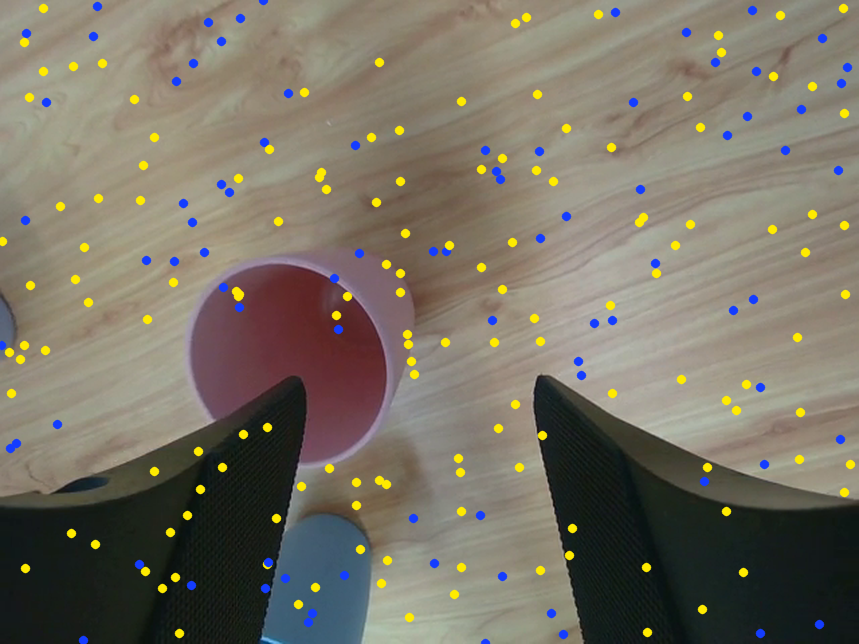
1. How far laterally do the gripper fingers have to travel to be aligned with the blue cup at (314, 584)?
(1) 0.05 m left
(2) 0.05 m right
1
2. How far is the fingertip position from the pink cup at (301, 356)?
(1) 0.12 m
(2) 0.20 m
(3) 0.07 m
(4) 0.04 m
1
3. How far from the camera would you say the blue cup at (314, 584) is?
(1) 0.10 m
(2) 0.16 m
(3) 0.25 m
3
